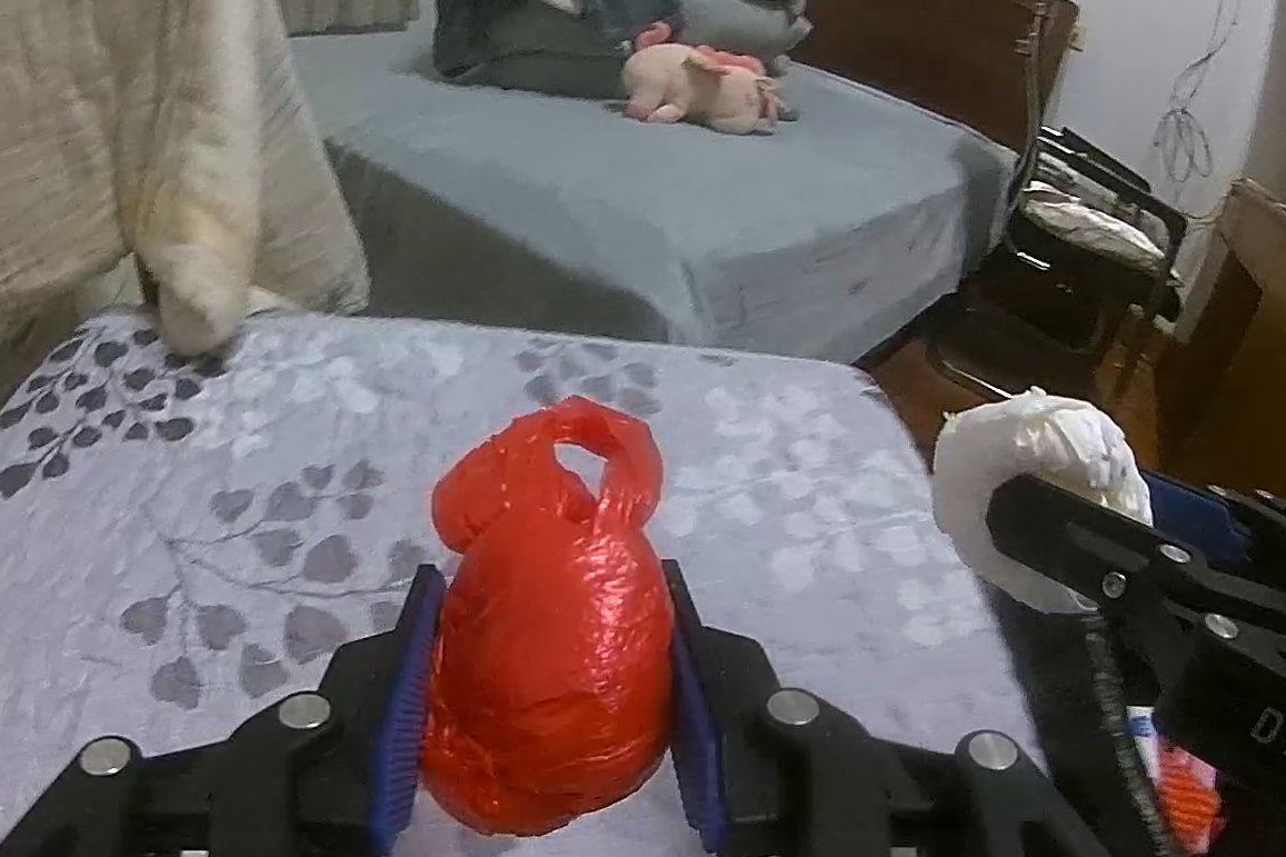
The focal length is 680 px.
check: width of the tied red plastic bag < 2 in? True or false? true
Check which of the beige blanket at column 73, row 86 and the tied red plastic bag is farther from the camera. the beige blanket
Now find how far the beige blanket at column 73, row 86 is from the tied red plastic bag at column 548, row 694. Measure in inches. 17.6 in
